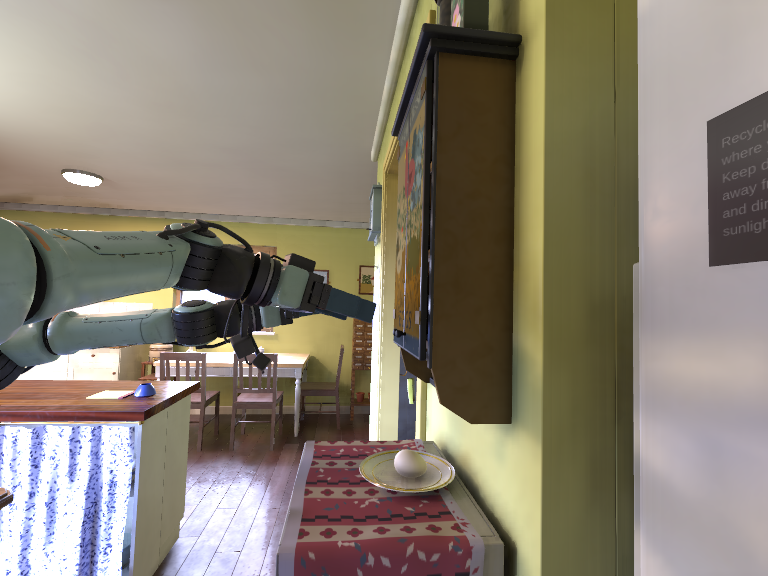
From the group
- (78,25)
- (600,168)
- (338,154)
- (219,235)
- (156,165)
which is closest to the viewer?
(600,168)

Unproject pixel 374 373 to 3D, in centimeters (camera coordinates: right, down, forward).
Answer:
(-6.0, 54.1, 233.6)

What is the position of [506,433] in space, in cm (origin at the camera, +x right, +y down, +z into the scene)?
(16.4, 19.5, 49.6)

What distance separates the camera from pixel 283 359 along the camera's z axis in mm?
4205

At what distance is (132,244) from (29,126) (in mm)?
3171

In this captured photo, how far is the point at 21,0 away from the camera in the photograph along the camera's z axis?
4.593 ft

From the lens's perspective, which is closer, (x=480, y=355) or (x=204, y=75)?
(x=480, y=355)

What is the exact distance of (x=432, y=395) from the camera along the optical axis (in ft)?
2.919

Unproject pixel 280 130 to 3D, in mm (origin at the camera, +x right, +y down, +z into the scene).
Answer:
(-669, -1018, 2388)

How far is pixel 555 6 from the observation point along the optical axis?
1.437 feet

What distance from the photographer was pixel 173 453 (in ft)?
6.805

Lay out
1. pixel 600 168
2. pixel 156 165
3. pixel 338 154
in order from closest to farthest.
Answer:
1. pixel 600 168
2. pixel 338 154
3. pixel 156 165

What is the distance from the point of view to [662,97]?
11.98 inches

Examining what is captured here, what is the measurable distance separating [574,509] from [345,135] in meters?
2.420

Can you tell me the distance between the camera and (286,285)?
443 mm

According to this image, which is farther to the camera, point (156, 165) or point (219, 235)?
point (219, 235)

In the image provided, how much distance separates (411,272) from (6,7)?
80.63 inches

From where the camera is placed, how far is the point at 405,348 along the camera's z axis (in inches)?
22.90

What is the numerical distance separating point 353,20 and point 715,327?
1646 millimetres

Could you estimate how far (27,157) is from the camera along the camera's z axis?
2.982 meters

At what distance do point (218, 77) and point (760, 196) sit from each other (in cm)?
217.2

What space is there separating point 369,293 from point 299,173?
6.892 ft
